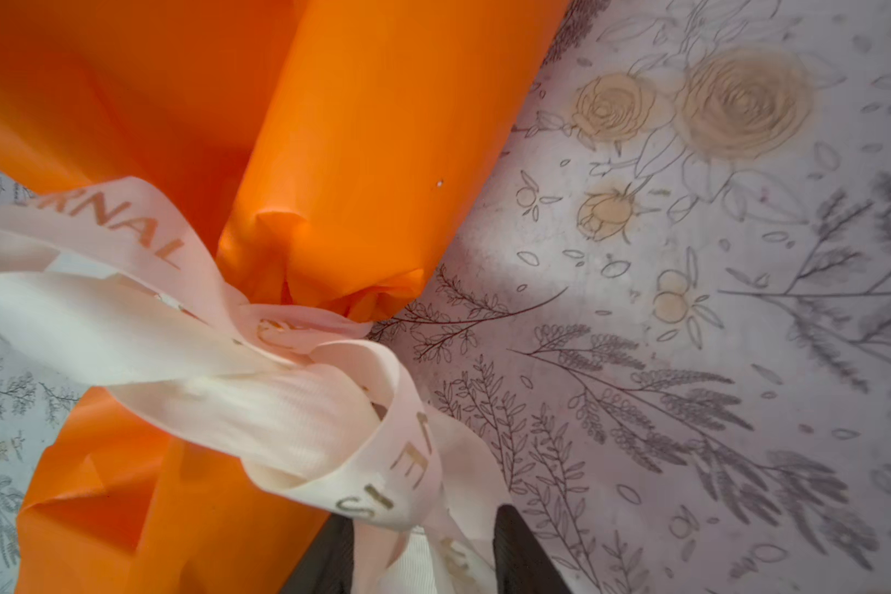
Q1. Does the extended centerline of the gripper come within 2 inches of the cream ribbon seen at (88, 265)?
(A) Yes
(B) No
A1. B

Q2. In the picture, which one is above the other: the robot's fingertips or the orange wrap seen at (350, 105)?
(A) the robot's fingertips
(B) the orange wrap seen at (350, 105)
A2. B

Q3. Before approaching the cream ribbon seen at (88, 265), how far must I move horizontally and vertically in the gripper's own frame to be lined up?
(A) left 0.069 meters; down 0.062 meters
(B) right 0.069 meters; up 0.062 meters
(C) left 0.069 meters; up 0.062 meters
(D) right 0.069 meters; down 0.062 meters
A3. C

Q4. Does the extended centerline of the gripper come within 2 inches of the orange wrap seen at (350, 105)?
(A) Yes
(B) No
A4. B

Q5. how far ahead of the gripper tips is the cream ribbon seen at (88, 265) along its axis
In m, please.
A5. 0.013 meters

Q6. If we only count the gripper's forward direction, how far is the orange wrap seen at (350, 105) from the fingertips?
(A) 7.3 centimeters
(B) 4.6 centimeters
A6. B

